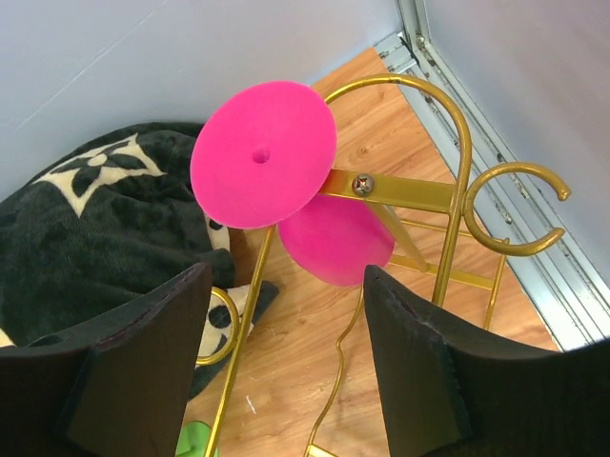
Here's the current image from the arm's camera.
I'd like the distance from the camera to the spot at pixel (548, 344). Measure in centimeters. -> About 38.7cm.
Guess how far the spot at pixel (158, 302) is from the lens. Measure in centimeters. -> About 10.0cm.
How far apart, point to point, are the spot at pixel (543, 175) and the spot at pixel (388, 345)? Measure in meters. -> About 0.083m.
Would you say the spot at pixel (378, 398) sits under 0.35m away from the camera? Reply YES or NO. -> NO.
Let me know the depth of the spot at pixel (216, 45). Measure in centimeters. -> About 48.8cm.
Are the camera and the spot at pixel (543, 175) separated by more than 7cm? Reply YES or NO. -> YES.
